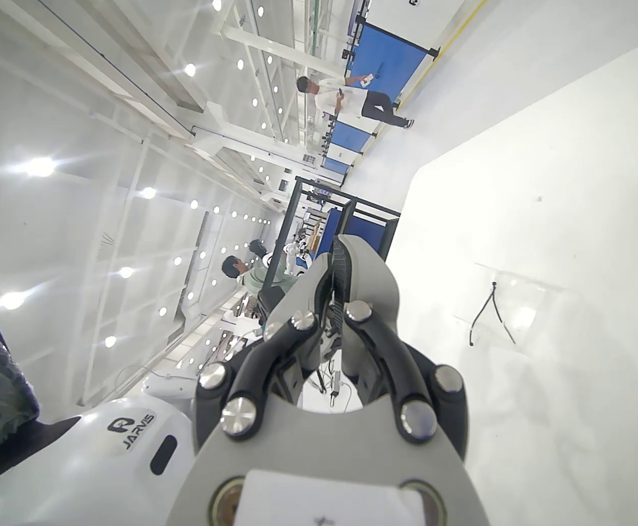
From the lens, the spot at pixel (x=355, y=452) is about 5.4 centimetres away.
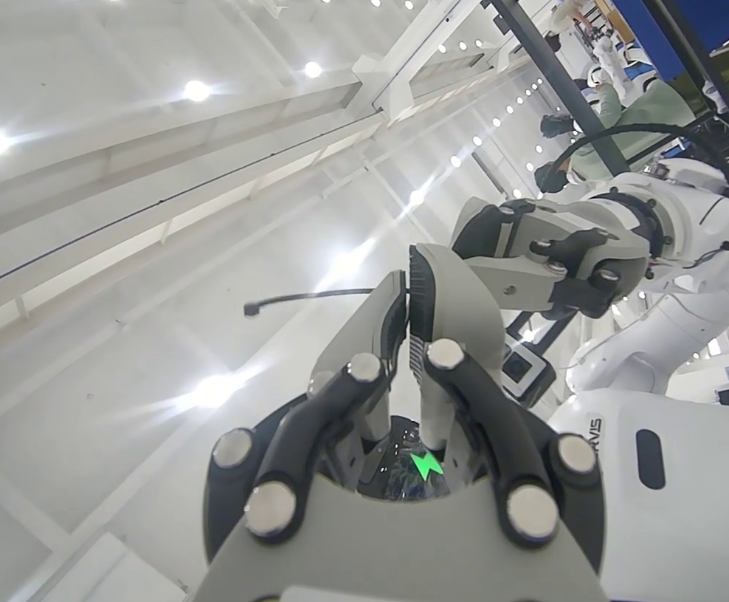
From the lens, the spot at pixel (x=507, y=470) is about 6.6 centimetres away.
